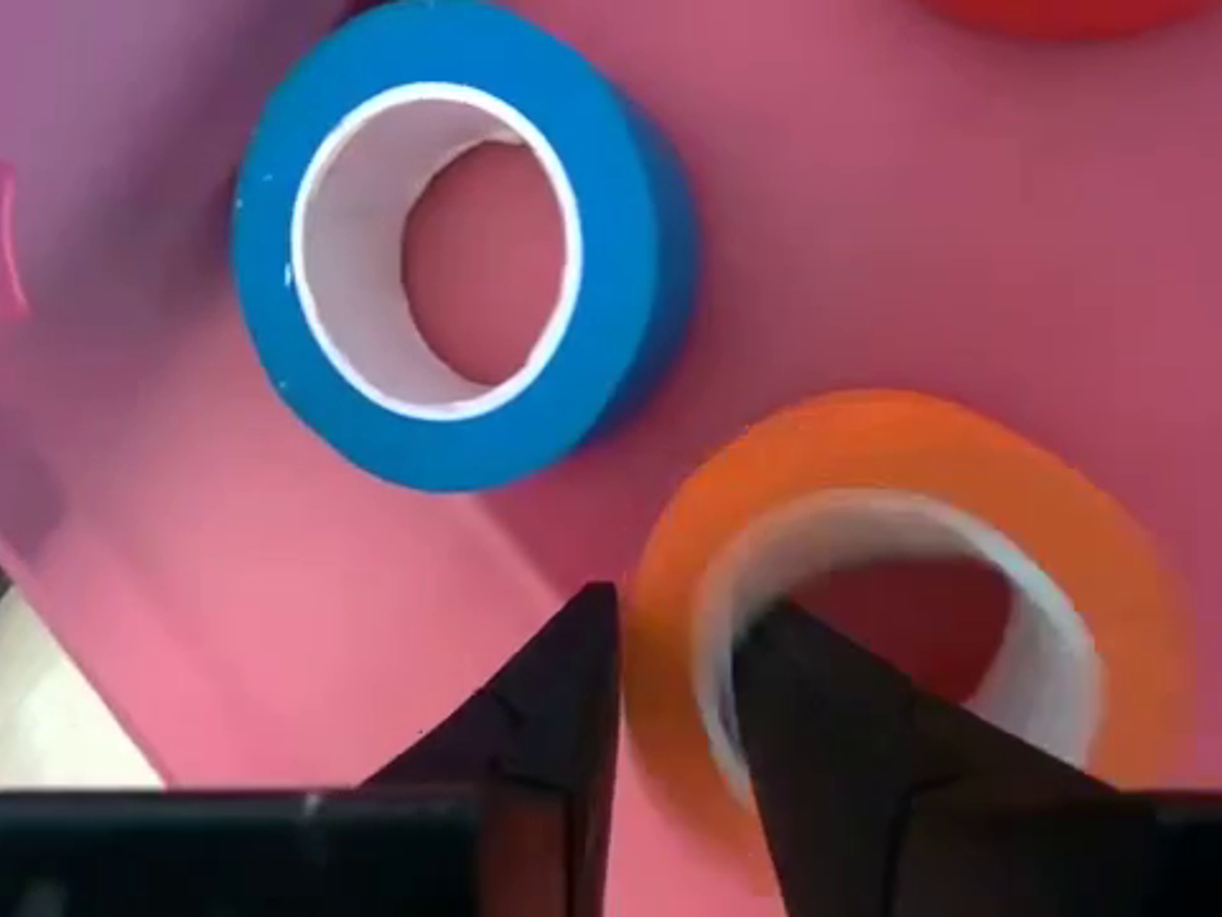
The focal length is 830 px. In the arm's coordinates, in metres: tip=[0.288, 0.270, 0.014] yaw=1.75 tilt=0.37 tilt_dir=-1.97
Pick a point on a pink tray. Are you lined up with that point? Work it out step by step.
Pink tray: pixel (1057, 233)
Where the gripper would land: (668, 611)
Error right in the image: about 0.045 m
Error up in the image: about 0.049 m
Image right, in the arm's axes = (cos(yaw), sin(yaw)) = (cos(1.75), sin(1.75)) = (-0.178, 0.984)
Image up, in the arm's axes = (-sin(yaw), cos(yaw)) = (-0.984, -0.178)
Move = error right * image right + error up * image up = 0.045 * (-0.178, 0.984) + 0.049 * (-0.984, -0.178) = (-0.056, 0.036) m
Target = tip + move = (0.288, 0.270) + (-0.056, 0.036) = (0.232, 0.306) m
Length of the move = sqrt((-0.056)^2 + 0.036^2) = 0.067 m
Lined up (within 0.02 m)? 0.067 >= 0.02, so no
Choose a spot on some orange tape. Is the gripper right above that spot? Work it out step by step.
Orange tape: pixel (894, 447)
Where the gripper would land: (668, 611)
Error right in the image: about 0.027 m
Error up in the image: about 0.025 m
Image right, in the arm's axes = (cos(yaw), sin(yaw)) = (cos(1.75), sin(1.75)) = (-0.178, 0.984)
Image up, in the arm's axes = (-sin(yaw), cos(yaw)) = (-0.984, -0.178)
Move = error right * image right + error up * image up = 0.027 * (-0.178, 0.984) + 0.025 * (-0.984, -0.178) = (-0.029, 0.022) m
Target = tip + move = (0.288, 0.270) + (-0.029, 0.022) = (0.259, 0.292) m
Length of the move = sqrt((-0.029)^2 + 0.022^2) = 0.036 m
Lined up (within 0.02 m)? 0.036 >= 0.02, so no
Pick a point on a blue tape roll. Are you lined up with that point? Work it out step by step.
Blue tape roll: pixel (436, 77)
Where the gripper would land: (668, 611)
Error right in the image: about -0.028 m
Error up in the image: about 0.068 m
Image right, in the arm's axes = (cos(yaw), sin(yaw)) = (cos(1.75), sin(1.75)) = (-0.178, 0.984)
Image up, in the arm's axes = (-sin(yaw), cos(yaw)) = (-0.984, -0.178)
Move = error right * image right + error up * image up = -0.028 * (-0.178, 0.984) + 0.068 * (-0.984, -0.178) = (-0.062, -0.040) m
Target = tip + move = (0.288, 0.270) + (-0.062, -0.040) = (0.226, 0.230) m
Length of the move = sqrt((-0.062)^2 + (-0.040)^2) = 0.074 m
Lined up (within 0.02 m)? 0.074 >= 0.02, so no
